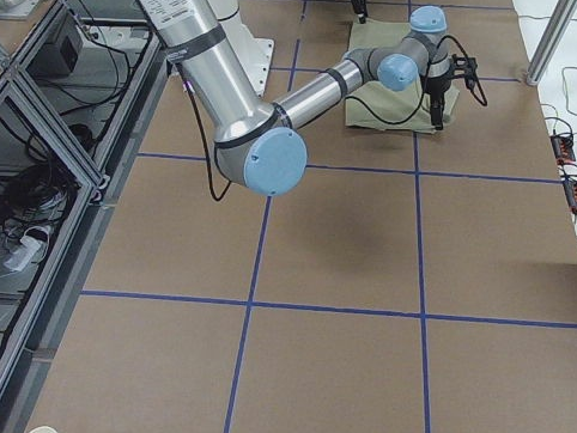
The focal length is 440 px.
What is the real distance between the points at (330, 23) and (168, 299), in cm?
111.0
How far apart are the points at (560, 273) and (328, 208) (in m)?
0.587
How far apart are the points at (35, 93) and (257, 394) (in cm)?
144.2
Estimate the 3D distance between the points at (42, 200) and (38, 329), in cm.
55.2
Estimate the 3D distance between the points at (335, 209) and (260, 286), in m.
0.275
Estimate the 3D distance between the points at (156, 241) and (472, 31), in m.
1.265
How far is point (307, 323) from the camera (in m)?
0.993
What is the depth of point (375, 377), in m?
0.931
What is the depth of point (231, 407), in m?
0.896
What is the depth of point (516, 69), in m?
1.471
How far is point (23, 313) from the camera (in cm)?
171.4
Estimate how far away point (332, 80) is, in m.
0.965
